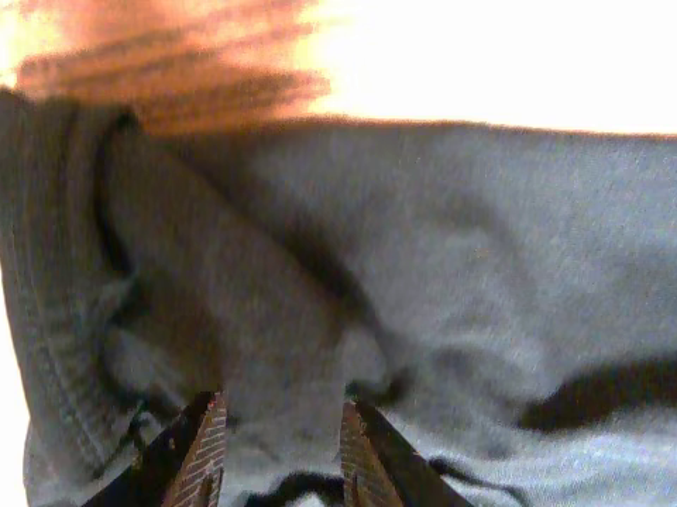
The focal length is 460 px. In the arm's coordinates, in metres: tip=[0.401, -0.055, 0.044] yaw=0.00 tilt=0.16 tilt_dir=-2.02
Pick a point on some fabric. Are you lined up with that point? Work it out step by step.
Fabric: at (471, 272)
Spot straight below the gripper: (292, 305)
Error right in the image ≈ 0.048 m
Error up in the image ≈ 0.009 m
Image right, in the arm's axes = (cos(yaw), sin(yaw)) = (cos(0.00), sin(0.00)) = (1.000, 0.000)
Image up, in the arm's axes = (-sin(yaw), cos(yaw)) = (0.000, 1.000)
Move = error right * image right + error up * image up = 0.048 * (1.000, 0.000) + 0.009 * (0.000, 1.000) = (0.048, 0.009) m
Target = tip + move = (0.401, -0.055) + (0.048, 0.009) = (0.449, -0.046) m
Distance to move = sqrt(0.048^2 + 0.009^2) = 0.049 m
Lined up (within 0.02 m)? 0.049 >= 0.02, so no
